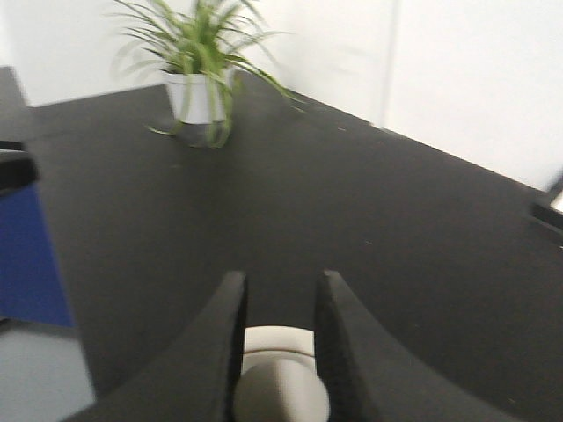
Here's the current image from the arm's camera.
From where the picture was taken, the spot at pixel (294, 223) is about 27.5 in away.
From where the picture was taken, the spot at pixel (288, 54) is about 51.2 in away.
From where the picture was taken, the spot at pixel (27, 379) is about 53.3 in away.
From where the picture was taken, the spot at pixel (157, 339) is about 19.6 in away.
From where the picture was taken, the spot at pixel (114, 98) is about 51.6 in away.
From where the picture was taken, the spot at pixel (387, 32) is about 37.5 in away.
